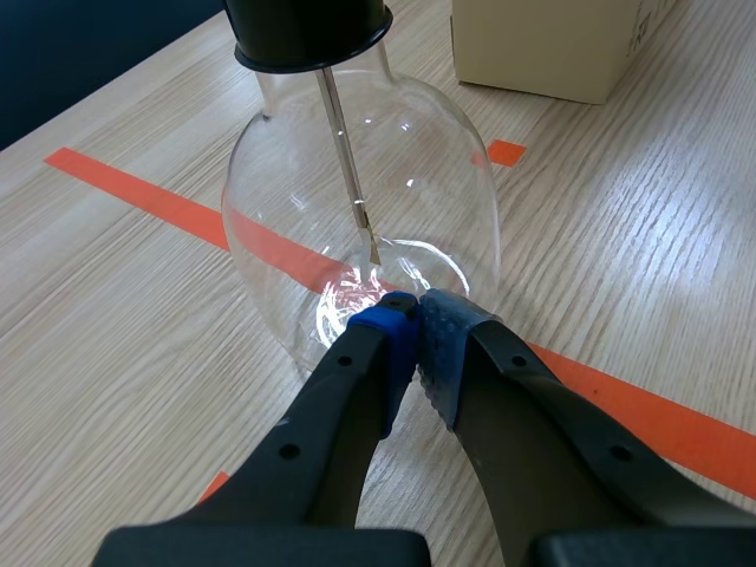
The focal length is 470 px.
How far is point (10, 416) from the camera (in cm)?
20.6
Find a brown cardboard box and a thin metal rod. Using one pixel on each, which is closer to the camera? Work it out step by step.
Brown cardboard box: pixel (555, 47), depth ~ 25.3 cm
Thin metal rod: pixel (326, 83), depth ~ 10.9 cm
Comparison: 10.9 < 25.3
Answer: thin metal rod
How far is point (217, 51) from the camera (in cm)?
41.8
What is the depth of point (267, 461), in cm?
6.7
